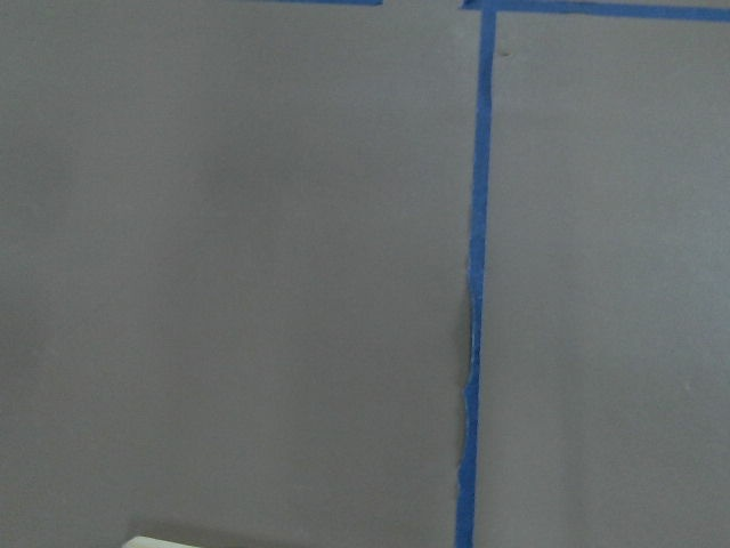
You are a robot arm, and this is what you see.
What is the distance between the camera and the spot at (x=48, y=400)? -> That's 31.7 cm.
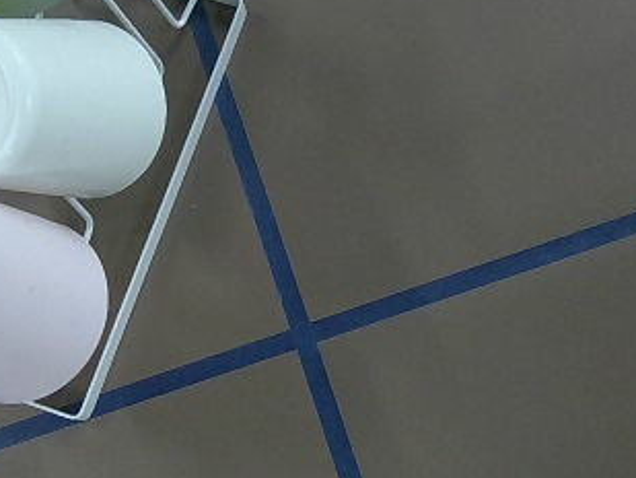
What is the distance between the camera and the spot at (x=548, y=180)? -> That's 46.4 cm.
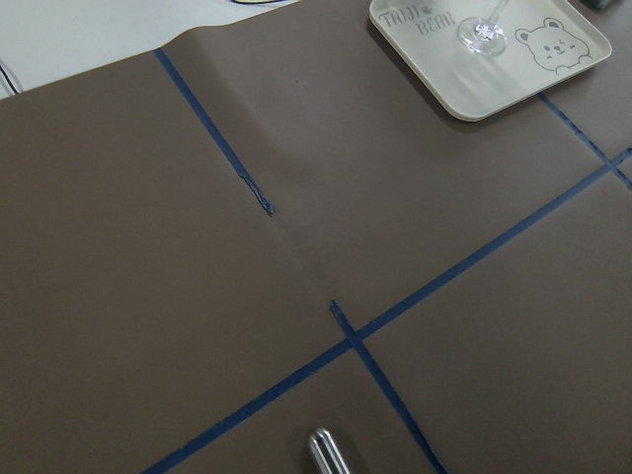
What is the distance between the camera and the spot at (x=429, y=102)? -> That's 55.5 cm.
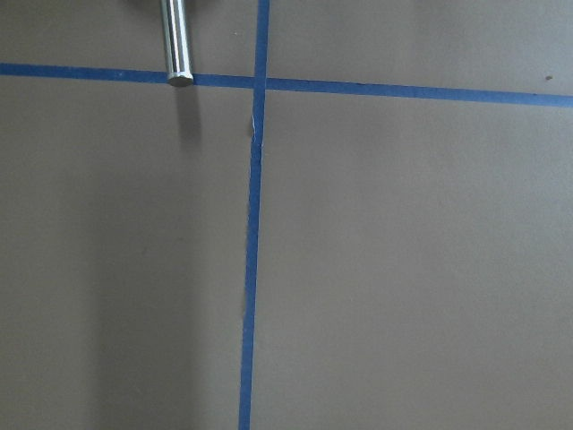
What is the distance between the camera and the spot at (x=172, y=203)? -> That's 35.7 cm.
